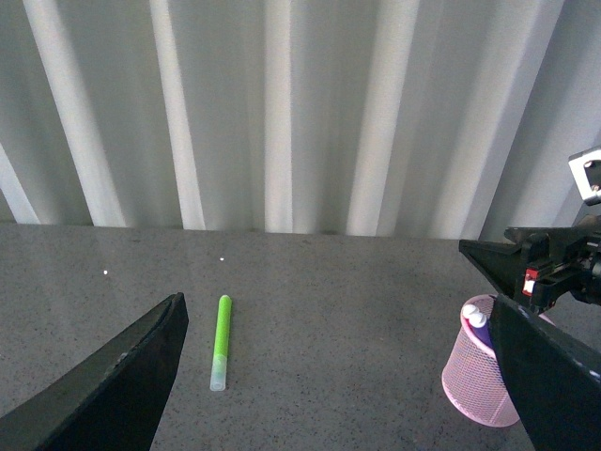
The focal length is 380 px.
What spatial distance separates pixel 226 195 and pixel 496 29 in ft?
1.552

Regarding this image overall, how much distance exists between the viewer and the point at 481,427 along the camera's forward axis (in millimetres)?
369

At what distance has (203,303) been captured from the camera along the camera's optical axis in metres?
0.500

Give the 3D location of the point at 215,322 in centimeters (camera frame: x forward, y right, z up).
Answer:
(47.2, -10.8, -11.5)

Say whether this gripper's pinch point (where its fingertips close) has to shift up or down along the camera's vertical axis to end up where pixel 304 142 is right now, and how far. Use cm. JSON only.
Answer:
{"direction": "up", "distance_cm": 15.6}

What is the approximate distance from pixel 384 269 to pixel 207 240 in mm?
296

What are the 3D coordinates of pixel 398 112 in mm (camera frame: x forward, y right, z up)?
(540, 141, 172)

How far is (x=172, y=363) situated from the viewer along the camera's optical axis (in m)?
0.091

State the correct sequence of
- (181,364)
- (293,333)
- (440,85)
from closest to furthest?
1. (181,364)
2. (293,333)
3. (440,85)

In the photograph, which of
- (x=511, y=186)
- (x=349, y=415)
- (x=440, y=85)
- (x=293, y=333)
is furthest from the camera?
(x=511, y=186)

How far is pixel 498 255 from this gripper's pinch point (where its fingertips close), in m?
0.241

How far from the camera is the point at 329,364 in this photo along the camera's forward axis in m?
0.427

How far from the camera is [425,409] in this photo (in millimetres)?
384

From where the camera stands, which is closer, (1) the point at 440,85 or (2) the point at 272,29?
(2) the point at 272,29

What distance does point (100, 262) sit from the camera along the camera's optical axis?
1.858 ft

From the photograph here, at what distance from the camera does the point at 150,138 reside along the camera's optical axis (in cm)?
61.4

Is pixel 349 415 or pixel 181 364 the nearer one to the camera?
pixel 349 415

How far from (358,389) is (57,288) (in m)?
0.423

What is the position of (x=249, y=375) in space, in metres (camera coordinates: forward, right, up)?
(0.408, -0.056, -0.157)

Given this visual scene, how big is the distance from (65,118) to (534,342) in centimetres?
63.5

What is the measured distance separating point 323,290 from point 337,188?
8.19 inches

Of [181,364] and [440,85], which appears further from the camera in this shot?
[440,85]

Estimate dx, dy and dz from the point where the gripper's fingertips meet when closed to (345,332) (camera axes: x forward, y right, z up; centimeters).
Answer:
(36.9, 4.7, -10.5)

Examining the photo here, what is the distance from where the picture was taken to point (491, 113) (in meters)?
0.559

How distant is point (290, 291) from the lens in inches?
20.88

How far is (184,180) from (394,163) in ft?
1.106

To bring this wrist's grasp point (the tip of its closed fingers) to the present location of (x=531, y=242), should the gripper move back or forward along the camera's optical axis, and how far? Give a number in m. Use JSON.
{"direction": "forward", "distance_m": 0.164}
